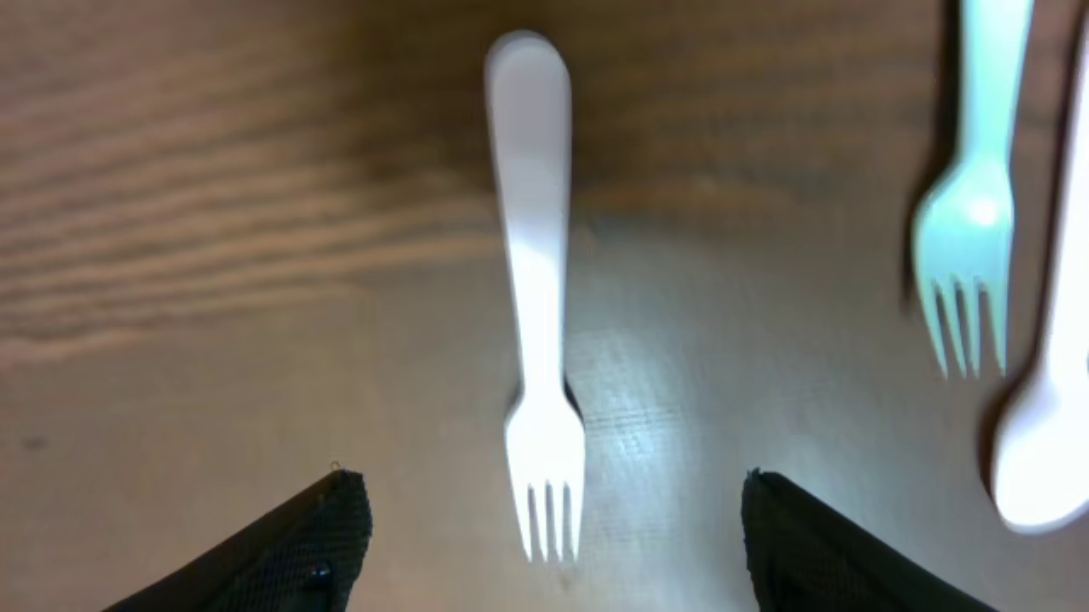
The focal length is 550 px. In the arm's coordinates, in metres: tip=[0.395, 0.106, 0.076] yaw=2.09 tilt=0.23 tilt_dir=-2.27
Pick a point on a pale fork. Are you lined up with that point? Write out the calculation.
Pale fork: pixel (962, 232)
Spot straight below the gripper: (568, 347)
Offset right in the image ≈ 0.112 m
Offset up in the image ≈ 0.040 m
Image right, in the arm's axes = (cos(yaw), sin(yaw)) = (cos(2.09), sin(2.09)) = (-0.496, 0.868)
Image up, in the arm's axes = (-sin(yaw), cos(yaw)) = (-0.868, -0.496)
Move = offset right * image right + offset up * image up = 0.112 * (-0.496, 0.868) + 0.040 * (-0.868, -0.496) = (-0.090, 0.077) m
Goal = tip + move = (0.395, 0.106) + (-0.090, 0.077) = (0.305, 0.183) m
Distance to move = sqrt((-0.090)^2 + 0.077^2) = 0.118 m
Lined up (within 0.02 m)? 0.118 >= 0.02, so no
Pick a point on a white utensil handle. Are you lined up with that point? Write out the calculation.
White utensil handle: pixel (528, 70)
Spot straight below the gripper: (568, 347)
Offset right in the image ≈ -0.012 m
Offset up in the image ≈ 0.083 m
Image right, in the arm's axes = (cos(yaw), sin(yaw)) = (cos(2.09), sin(2.09)) = (-0.496, 0.868)
Image up, in the arm's axes = (-sin(yaw), cos(yaw)) = (-0.868, -0.496)
Move = offset right * image right + offset up * image up = -0.012 * (-0.496, 0.868) + 0.083 * (-0.868, -0.496) = (-0.066, -0.052) m
Goal = tip + move = (0.395, 0.106) + (-0.066, -0.052) = (0.329, 0.054) m
Distance to move = sqrt((-0.066)^2 + (-0.052)^2) = 0.084 m
Lined up (within 0.02 m)? 0.084 >= 0.02, so no
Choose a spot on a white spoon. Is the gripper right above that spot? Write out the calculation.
White spoon: pixel (1042, 439)
Spot straight below the gripper: (568, 347)
Offset right in the image ≈ 0.147 m
Offset up in the image ≈ -0.023 m
Image right, in the arm's axes = (cos(yaw), sin(yaw)) = (cos(2.09), sin(2.09)) = (-0.496, 0.868)
Image up, in the arm's axes = (-sin(yaw), cos(yaw)) = (-0.868, -0.496)
Move = offset right * image right + offset up * image up = 0.147 * (-0.496, 0.868) + (-0.023) * (-0.868, -0.496) = (-0.053, 0.139) m
Goal = tip + move = (0.395, 0.106) + (-0.053, 0.139) = (0.342, 0.245) m
Distance to move = sqrt((-0.053)^2 + 0.139^2) = 0.149 m
Lined up (within 0.02 m)? 0.149 >= 0.02, so no
